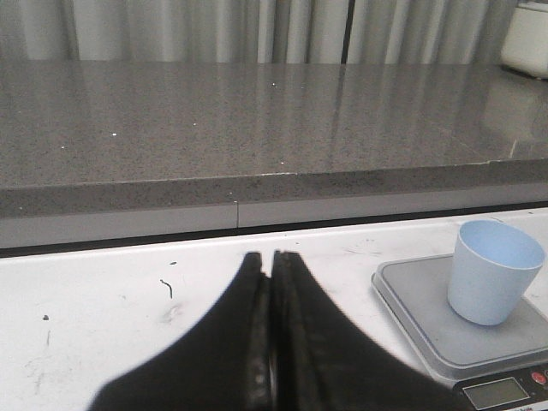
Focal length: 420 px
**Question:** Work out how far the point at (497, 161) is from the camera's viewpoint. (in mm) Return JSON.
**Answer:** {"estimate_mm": 622}

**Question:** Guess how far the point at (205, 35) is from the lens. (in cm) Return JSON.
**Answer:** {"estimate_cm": 106.8}

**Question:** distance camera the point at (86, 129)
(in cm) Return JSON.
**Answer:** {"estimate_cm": 64.3}

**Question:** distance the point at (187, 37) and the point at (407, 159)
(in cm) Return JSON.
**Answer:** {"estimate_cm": 70.2}

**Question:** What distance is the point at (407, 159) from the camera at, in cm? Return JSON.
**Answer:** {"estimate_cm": 60.8}

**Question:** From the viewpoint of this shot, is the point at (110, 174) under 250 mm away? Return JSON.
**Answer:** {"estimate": false}

